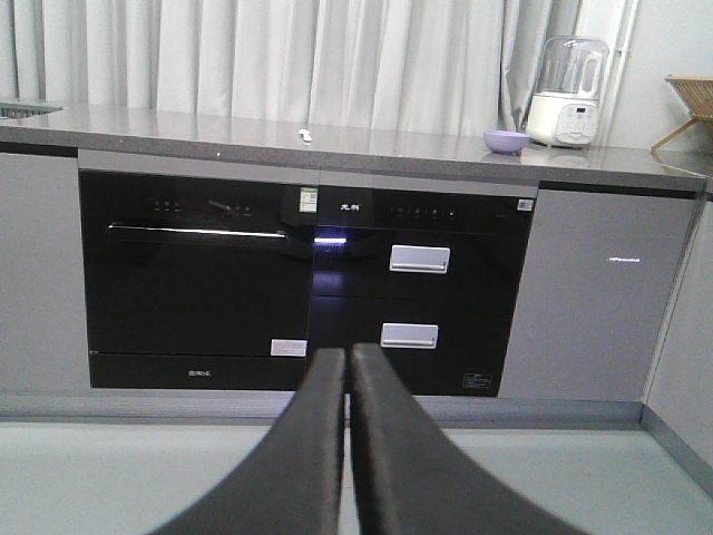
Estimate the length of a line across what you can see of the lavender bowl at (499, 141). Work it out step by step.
Actual size: about 11.7 cm
Endpoints: (484, 140), (526, 145)
Size in pixels = sqrt((526 - 484)^2 + (145 - 140)^2) = 42 px
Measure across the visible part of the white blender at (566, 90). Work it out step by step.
Actual size: about 23.0 cm
Endpoints: (535, 86), (598, 95)
Size in pixels = sqrt((598 - 535)^2 + (95 - 86)^2) = 64 px
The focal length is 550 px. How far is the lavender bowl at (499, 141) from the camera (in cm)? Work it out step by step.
Depth = focal length * actual size / size in pixels = 550 * 11.7 / 42 = 153.2 cm
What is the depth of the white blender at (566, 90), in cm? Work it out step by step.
Depth = focal length * actual size / size in pixels = 550 * 23.0 / 64 = 197.7 cm
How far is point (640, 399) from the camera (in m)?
1.762
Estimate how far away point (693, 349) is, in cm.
151.8
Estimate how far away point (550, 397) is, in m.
1.713
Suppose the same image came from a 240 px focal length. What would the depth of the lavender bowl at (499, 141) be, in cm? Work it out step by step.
Depth = focal length * actual size / size in pixels = 240 * 11.7 / 42 = 66.9 cm
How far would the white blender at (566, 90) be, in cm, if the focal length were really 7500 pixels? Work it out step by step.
Depth = focal length * actual size / size in pixels = 7500 * 23.0 / 64 = 2695.3 cm
